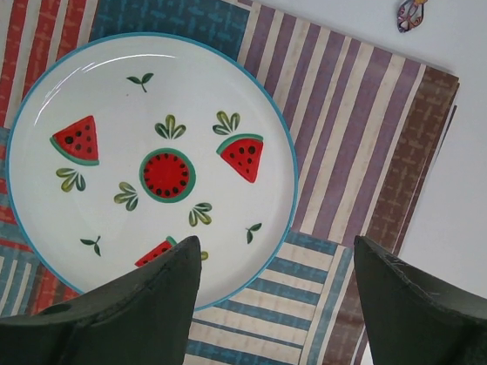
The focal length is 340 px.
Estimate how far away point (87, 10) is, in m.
0.242
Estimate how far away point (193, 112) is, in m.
0.253
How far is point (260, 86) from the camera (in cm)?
24.1
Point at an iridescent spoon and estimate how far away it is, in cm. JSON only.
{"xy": [411, 10], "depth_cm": 26.3}
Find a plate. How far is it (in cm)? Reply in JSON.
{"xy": [148, 144], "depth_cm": 25.4}
